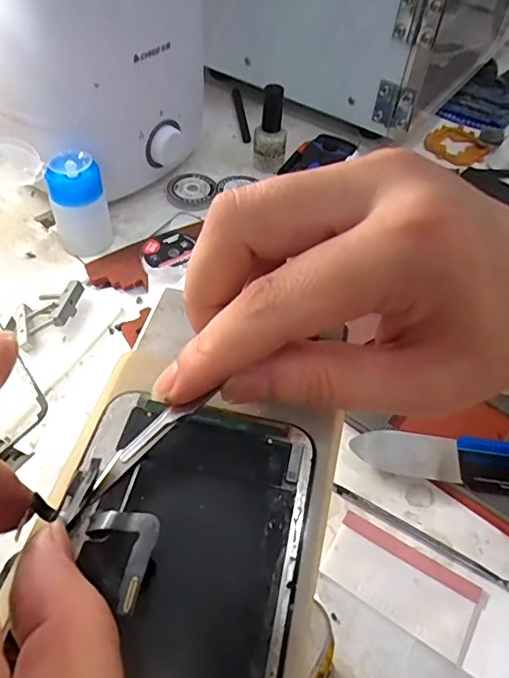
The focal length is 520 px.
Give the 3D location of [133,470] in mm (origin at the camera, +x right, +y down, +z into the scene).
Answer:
(-36, 39, 155)

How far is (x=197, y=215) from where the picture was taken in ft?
1.537

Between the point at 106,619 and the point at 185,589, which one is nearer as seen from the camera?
the point at 106,619

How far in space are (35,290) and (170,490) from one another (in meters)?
0.292

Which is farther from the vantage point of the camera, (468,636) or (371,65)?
(371,65)

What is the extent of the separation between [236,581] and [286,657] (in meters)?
0.022

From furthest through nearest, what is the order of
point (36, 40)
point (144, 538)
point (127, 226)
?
1. point (127, 226)
2. point (36, 40)
3. point (144, 538)

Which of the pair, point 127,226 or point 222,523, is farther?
point 127,226

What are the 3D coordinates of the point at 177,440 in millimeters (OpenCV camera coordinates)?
(-24, 31, 160)

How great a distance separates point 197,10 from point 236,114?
169 mm

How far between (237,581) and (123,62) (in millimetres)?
381

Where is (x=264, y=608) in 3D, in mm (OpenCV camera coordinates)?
(3, 70, 134)

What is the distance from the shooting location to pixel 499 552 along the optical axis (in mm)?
298

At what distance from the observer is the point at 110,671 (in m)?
0.105

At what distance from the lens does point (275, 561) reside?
141mm

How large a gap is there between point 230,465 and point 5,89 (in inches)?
14.18

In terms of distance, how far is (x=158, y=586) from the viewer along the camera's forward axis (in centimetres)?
13.7

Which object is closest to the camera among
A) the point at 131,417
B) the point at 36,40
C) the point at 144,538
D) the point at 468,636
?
the point at 144,538

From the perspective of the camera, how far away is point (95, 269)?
416 millimetres

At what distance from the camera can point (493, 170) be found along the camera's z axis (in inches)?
20.42

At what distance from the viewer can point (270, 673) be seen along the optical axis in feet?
0.415

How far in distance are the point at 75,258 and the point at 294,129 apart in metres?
0.296

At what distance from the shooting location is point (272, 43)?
0.589m
